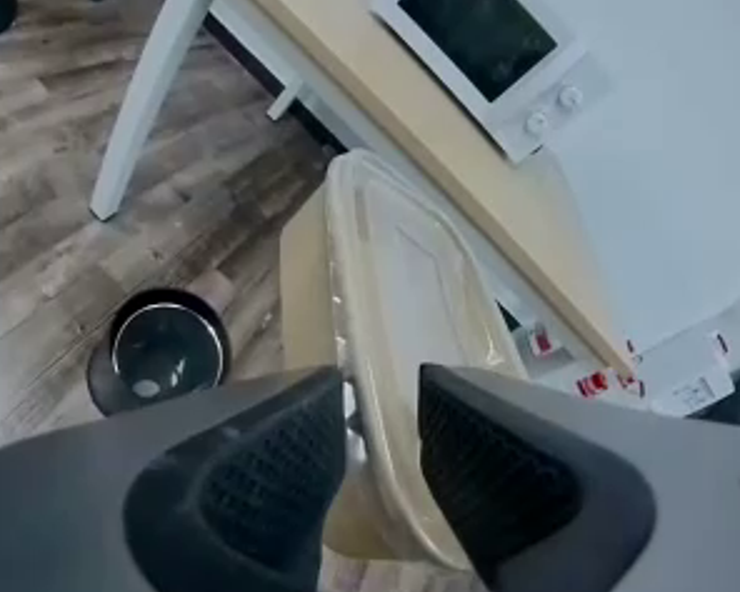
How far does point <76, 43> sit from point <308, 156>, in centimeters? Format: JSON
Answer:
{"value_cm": 76.0}
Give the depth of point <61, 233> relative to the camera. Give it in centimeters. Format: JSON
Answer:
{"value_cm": 60.7}
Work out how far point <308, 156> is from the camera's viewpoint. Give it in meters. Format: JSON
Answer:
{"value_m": 1.096}
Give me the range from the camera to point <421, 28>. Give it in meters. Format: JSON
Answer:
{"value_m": 0.485}
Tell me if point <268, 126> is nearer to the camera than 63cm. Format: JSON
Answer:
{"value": false}
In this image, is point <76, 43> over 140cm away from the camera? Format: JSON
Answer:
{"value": false}
